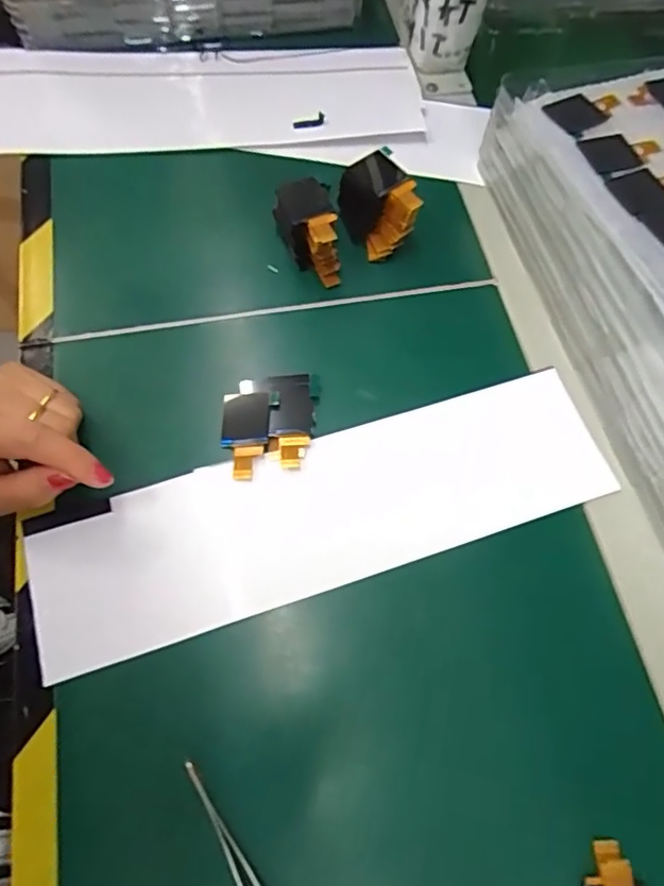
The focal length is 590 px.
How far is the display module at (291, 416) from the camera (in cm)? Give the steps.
Edges: (290, 374), (297, 468)
Actual span ≈ 5.4 cm
Span in pixels = √((297 − 290)² + (468 − 374)²) = 94 px
Depth = focal length × actual span / span in pixels = 590 × 5.4 / 94 = 33.9 cm
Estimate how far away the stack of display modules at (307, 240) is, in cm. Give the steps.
Edges: (300, 178), (327, 289)
Actual span ≈ 7.2 cm
Span in pixels = √((327 − 300)² + (289 − 178)²) = 114 px
Depth = focal length × actual span / span in pixels = 590 × 7.2 / 114 = 37.3 cm
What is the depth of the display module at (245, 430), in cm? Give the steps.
Edges: (247, 392), (243, 480)
Actual span ≈ 4.9 cm
Span in pixels = √((247 − 243)² + (480 − 392)²) = 88 px
Depth = focal length × actual span / span in pixels = 590 × 4.9 / 88 = 32.9 cm
